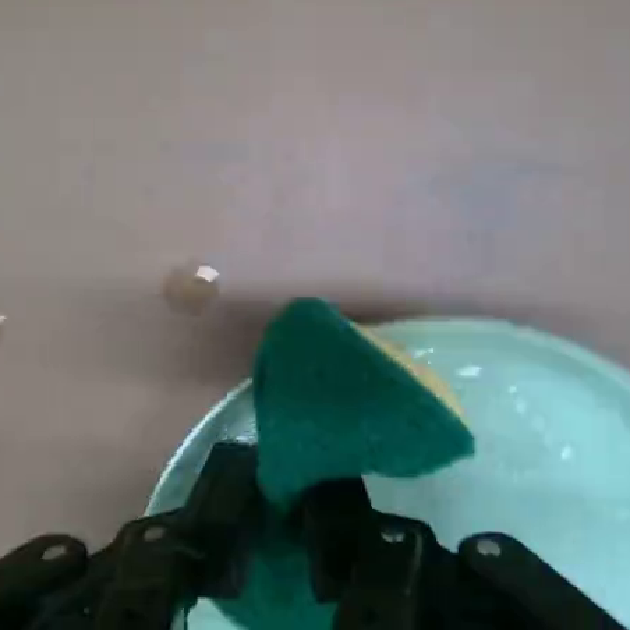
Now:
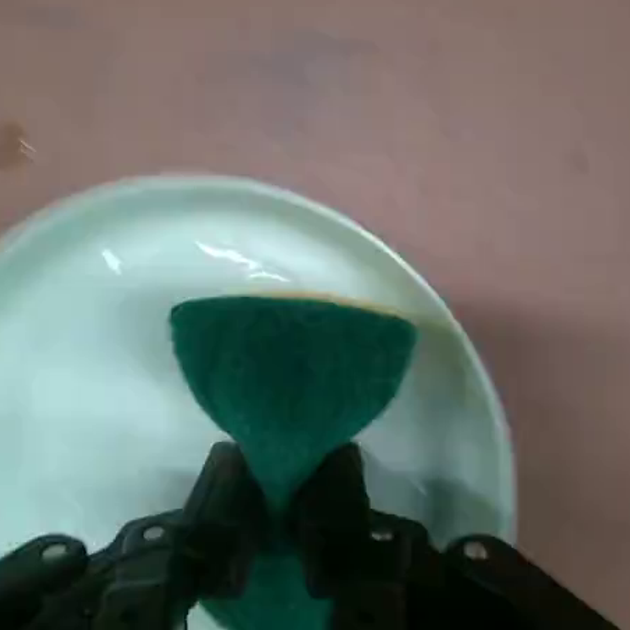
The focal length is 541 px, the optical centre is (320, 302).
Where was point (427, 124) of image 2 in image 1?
[628, 248]
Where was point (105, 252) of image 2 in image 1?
hidden
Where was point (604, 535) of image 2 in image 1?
out of view
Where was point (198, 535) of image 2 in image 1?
on the gripper
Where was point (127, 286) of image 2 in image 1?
hidden
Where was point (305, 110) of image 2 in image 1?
[506, 242]
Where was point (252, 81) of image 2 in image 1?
[451, 217]
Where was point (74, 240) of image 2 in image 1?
hidden
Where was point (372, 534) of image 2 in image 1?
on the gripper
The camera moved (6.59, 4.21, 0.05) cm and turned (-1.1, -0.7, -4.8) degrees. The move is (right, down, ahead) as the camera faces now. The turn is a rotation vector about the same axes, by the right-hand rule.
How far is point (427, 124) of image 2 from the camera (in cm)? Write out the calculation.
Same point in image 1: (628, 248)
Lens distortion: small
Corrected for the turn = (628, 248) rotated by (1.1, 0.7, 4.8) degrees = (641, 264)
Disparity in x = 641 − 427 = 214 px
Pixels from centre = 641 − 320 = 321 px
Depth = (focal length × move right − pixels from centre × move ahead) ÷ disparity = (541 × 6.59 − 321 × 0.05) ÷ 214 = (3565.19 − 16.05) ÷ 214 = 3549.14 ÷ 214 = 16.6 cm
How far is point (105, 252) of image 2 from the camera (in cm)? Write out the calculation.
Same point in image 1: hidden, so can't triangulate
Depth ≈ 16.9 cm
